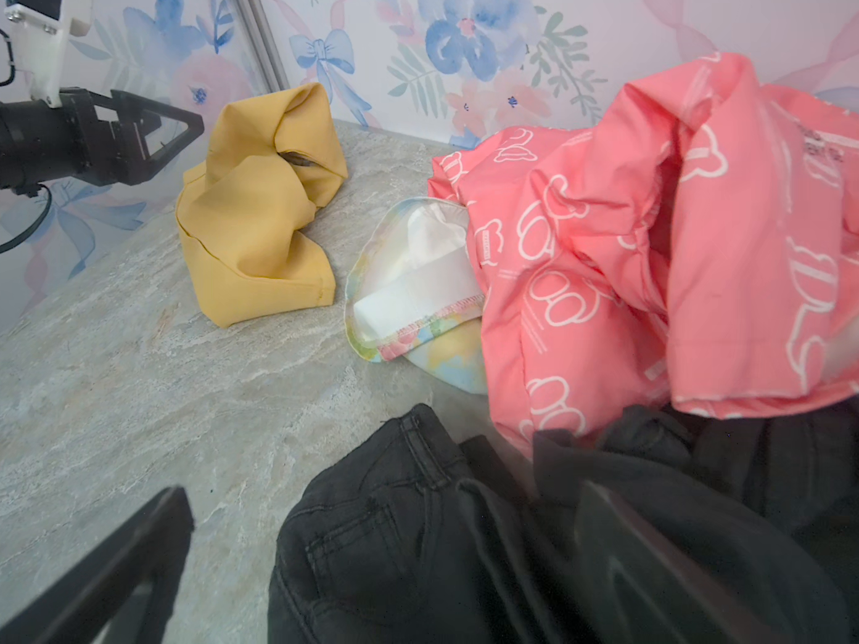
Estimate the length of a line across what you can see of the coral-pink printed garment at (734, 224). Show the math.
Actual span ≈ 15.5 cm
Opposite edges: (690, 62), (787, 413)
Span in pixels = √((787 − 690)² + (413 − 62)²) = 364 px
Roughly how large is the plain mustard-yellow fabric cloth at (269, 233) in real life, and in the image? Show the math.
Actual span ≈ 25.5 cm
Opposite edges: (242, 100), (285, 311)
Span in pixels = √((285 − 242)² + (311 − 100)²) = 215 px
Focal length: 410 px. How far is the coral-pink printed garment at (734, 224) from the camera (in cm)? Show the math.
Depth = focal length × actual span ÷ span in pixels = 410 × 15.5 ÷ 364 = 17.5 cm
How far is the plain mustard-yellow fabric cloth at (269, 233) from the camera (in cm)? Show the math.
Depth = focal length × actual span ÷ span in pixels = 410 × 25.5 ÷ 215 = 48.6 cm
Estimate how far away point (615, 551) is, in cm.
8.5
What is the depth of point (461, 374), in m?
0.32
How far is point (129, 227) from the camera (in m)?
0.65
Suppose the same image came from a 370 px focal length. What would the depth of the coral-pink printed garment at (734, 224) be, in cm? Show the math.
Depth = focal length × actual span ÷ span in pixels = 370 × 15.5 ÷ 364 = 15.8 cm
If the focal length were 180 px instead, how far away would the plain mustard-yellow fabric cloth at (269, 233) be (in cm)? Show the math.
Depth = focal length × actual span ÷ span in pixels = 180 × 25.5 ÷ 215 = 21.3 cm
